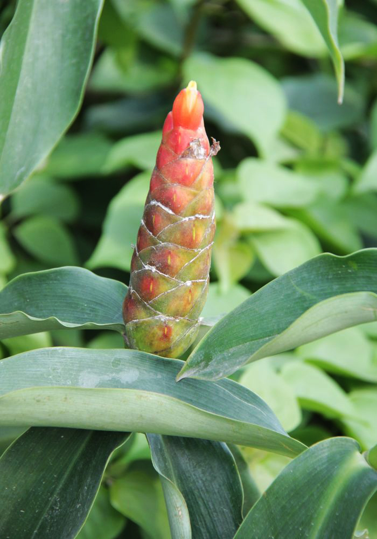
What is the maximum extent of the orange flower tip? Use a full sentence. The length of the orange flower tip is about 0.8 inches.
Camera-to-orange flower tip range? Use a full sentence. The orange flower tip sits 13.7 inches from the camera.
Would you mind estimating how wide the orange flower tip is? Use a full sentence. From the image, the width of the orange flower tip is estimated at 0.5 inches.
